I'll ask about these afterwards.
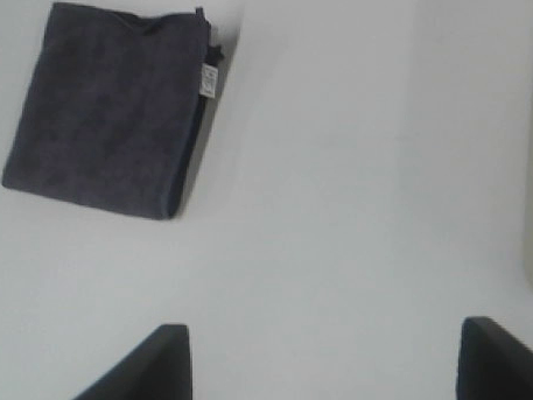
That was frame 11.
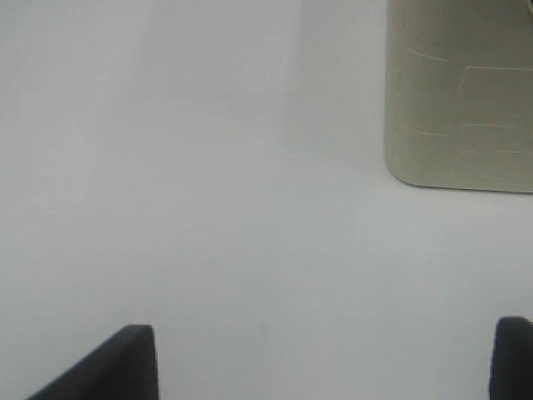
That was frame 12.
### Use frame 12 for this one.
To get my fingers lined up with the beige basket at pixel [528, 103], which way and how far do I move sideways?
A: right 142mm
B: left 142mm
A

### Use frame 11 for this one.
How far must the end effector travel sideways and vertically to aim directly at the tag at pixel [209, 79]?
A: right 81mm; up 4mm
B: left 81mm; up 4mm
B

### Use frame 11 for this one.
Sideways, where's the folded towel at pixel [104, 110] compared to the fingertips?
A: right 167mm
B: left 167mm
B

